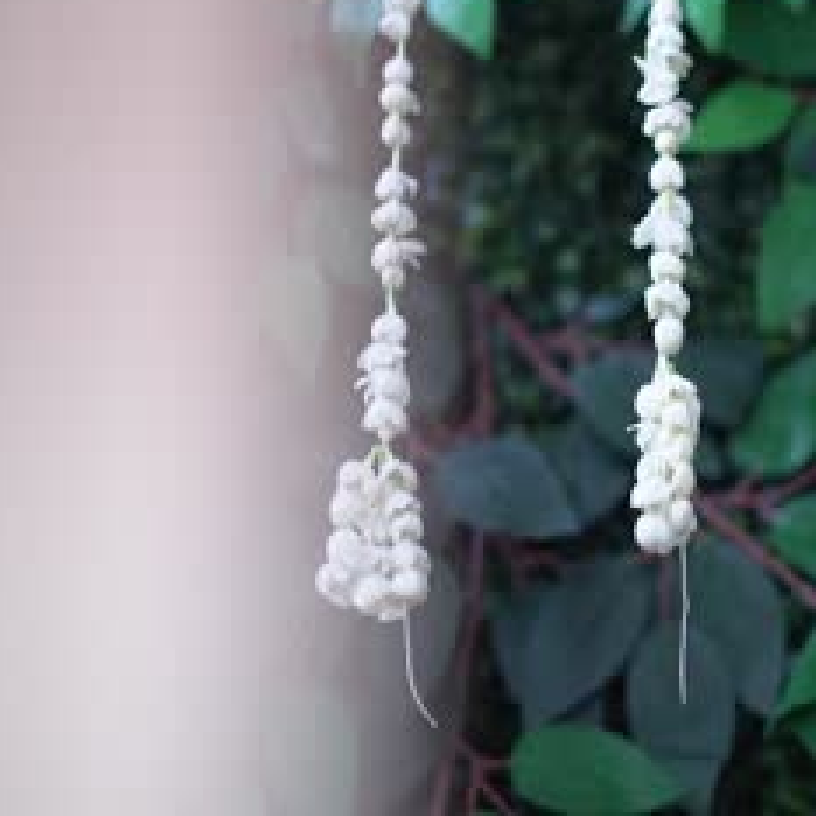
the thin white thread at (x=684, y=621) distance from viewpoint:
25.8 inches
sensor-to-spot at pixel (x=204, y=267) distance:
25.3 inches
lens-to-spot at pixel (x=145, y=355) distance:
24.7 inches
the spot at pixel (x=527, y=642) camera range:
27.6 inches
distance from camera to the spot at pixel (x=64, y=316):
24.9 inches
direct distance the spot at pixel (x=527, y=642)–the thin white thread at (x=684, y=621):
2.7 inches
